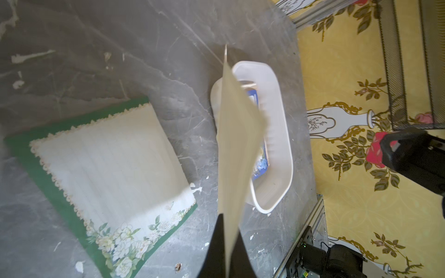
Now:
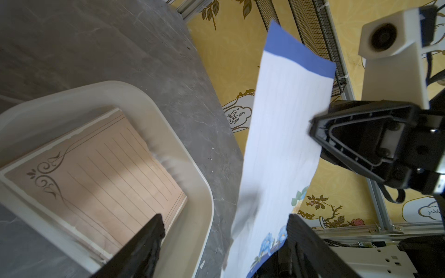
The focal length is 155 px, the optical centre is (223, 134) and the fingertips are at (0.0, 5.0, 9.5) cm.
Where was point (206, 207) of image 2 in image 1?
[287, 175]
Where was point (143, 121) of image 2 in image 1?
[265, 97]
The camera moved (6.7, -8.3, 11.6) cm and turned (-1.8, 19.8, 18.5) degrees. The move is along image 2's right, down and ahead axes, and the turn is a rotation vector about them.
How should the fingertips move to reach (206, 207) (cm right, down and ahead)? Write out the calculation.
Match in image 1: (287, 175)
Lens distortion: small
With the camera's turn undone = (287, 175) rotated by (1.8, -19.8, -18.5) degrees = (239, 154)
Disparity in y = 154 - 207 = -53 px
Pixels from centre = 154 - 134 = 20 px
Depth = (focal length · move down - pixels from centre · move ahead) / disparity = (155 · (-8.3) - 20 · 11.6) / (-53) = (-1286.5 - 232) / (-53) = -1518.5 / (-53) = 28.7 cm
Right of the camera ≈ -3.1 cm
Down from the camera ≈ 12.6 cm
From the fingertips = (right, down, depth) - fingertips = (-3.1, 12.6, 28.7) - (0.0, 5.0, 9.5) = (-3.1, 7.6, 19.2) cm
Would closing now pinch that exact spot? no
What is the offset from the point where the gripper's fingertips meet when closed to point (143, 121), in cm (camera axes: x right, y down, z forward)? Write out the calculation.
Match in image 1: (265, 97)
Lens distortion: small
With the camera's turn undone = (265, 97) rotated by (1.8, -19.8, -18.5) degrees = (197, 90)
Disparity in x = 197 - 143 = 54 px
Pixels from centre = 197 - 223 = -26 px
Depth = (focal length · move right - pixels from centre · move ahead) / disparity = (155 · 6.7 - (-26) · 11.6) / 54 = (1038.5 - (-301.6)) / 54 = 1340.1 / 54 = 24.8 cm
Right of the camera ≈ -12.8 cm
Down from the camera ≈ -1.9 cm
From the fingertips = (right, down, depth) - fingertips = (-12.8, -1.9, 24.8) - (0.0, 5.0, 9.5) = (-12.8, -6.9, 15.3) cm
Would closing now pinch that exact spot? no
